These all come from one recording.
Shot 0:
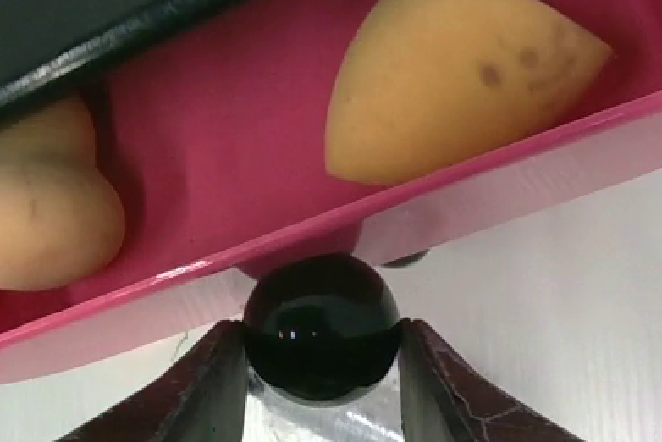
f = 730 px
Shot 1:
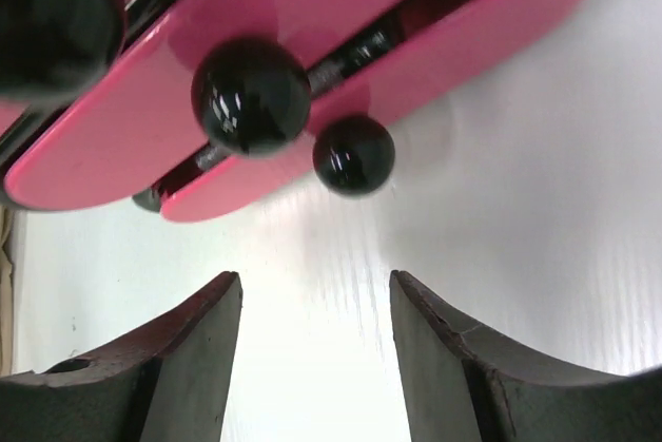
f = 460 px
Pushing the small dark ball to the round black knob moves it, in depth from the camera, farther
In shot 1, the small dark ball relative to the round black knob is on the left.
